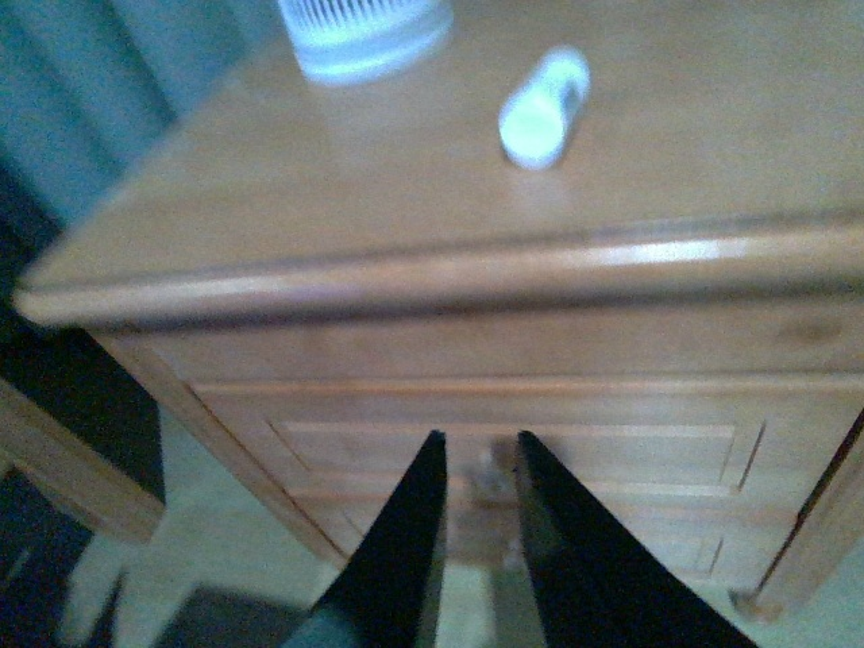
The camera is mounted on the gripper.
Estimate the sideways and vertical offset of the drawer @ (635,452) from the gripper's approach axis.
right: 10.4 centimetres and down: 13.8 centimetres
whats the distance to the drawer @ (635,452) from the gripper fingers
22.8 centimetres
